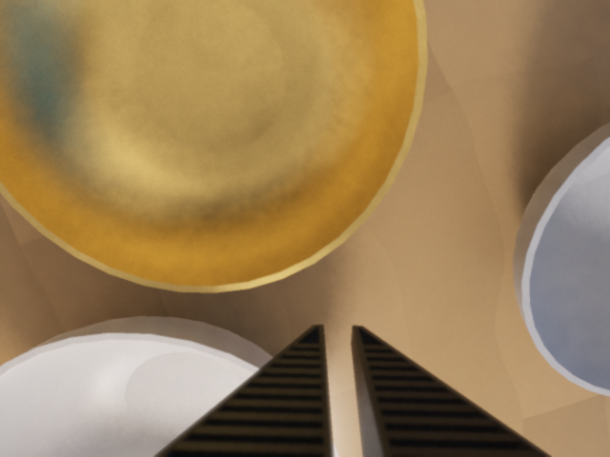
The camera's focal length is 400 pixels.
### What depth does the camera see the bowl at (119, 387) at?
Close to 23.6 centimetres.

### Along the viewing direction, how far away is the spot at pixel (374, 257)?
Approximately 21.3 centimetres.

### Which is closer to where the photo was taken from, the spot at pixel (605, 315) or the spot at pixel (221, 79)?
Looks like the spot at pixel (221, 79).

